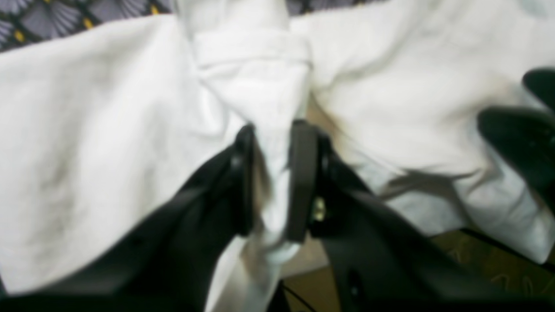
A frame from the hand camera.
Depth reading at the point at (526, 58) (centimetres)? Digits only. 18.4
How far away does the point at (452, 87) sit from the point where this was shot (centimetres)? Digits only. 17.3
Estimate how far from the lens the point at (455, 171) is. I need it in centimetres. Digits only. 16.4
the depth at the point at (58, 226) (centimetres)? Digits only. 15.8
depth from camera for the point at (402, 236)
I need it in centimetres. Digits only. 6.3
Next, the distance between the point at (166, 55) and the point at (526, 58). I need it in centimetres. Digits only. 23.9
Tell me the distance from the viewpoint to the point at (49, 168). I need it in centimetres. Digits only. 15.5
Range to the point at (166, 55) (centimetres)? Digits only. 15.8
